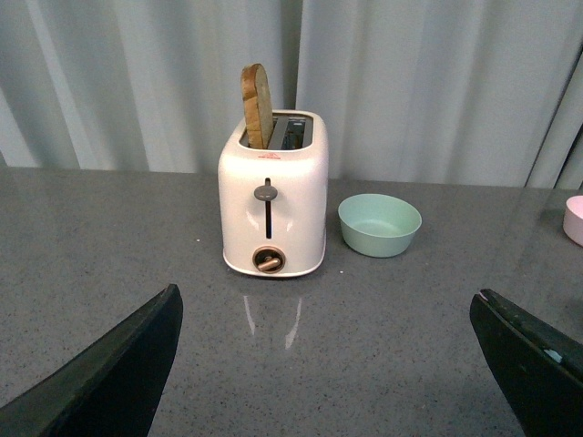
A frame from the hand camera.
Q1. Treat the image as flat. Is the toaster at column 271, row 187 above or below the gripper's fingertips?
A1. above

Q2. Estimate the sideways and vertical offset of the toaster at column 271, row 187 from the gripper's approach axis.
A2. left 3 cm, down 9 cm

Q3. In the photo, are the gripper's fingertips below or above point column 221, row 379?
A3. above

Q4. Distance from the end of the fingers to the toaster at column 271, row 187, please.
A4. 28 cm

